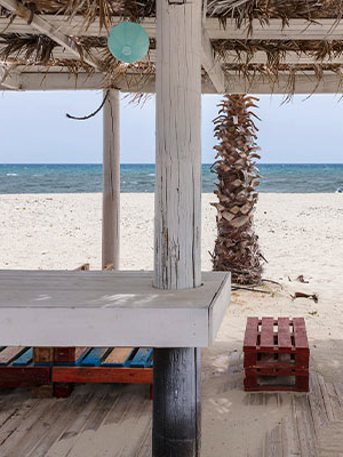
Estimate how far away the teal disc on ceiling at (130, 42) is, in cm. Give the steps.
Edges: (106, 42), (149, 42)
Real size ≈ 20.4 cm
Size in the image = 149 − 106 = 43 px
Focal length ≈ 470 px
Depth = focal length × real size / size in the image = 470 × 20.4 / 43 = 223.0 cm
